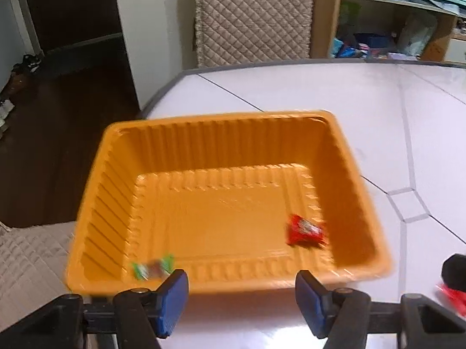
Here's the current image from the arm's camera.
<question>Is it false that the orange ribbed tray located at (220, 120) is bigger than the red wrapped snack located at (305, 231) in real life?</question>
<answer>No.</answer>
<question>When sorting by increasing size, is it an error if the red wrapped snack located at (305, 231) comes later than the orange ribbed tray located at (220, 120)?</question>
<answer>Yes.</answer>
